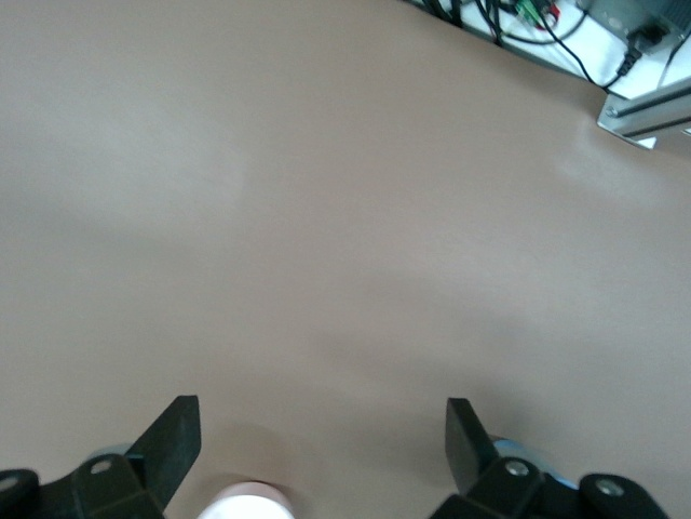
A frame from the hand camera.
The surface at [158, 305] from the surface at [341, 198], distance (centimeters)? It comes to 24.6 cm.
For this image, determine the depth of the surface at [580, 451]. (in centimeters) Depth: 55.1 cm.
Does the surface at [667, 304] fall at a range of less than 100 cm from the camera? yes
